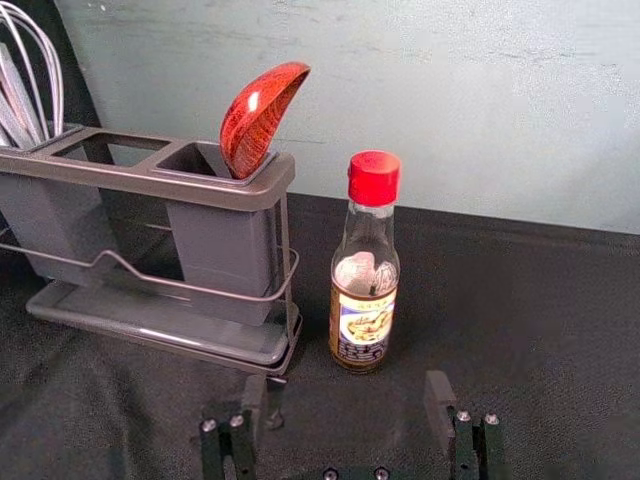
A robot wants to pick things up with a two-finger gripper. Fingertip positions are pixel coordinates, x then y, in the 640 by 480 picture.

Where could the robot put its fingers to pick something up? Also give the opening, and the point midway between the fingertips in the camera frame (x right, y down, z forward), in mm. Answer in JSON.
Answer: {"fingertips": [[324, 207], [412, 220]], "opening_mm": 52, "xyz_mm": [29, -16, 232]}

